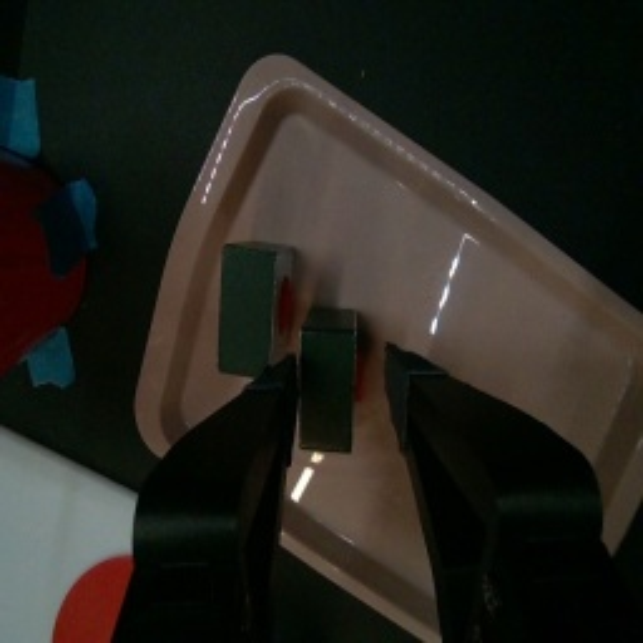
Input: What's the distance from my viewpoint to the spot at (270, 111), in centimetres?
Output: About 18.0 cm
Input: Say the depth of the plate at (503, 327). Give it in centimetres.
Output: About 19.3 cm
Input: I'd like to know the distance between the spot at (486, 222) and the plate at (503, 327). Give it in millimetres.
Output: About 42 mm
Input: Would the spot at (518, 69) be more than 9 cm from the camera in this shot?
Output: Yes
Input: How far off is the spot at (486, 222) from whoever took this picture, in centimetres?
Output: About 17.8 cm
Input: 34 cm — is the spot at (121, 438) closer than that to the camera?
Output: Yes
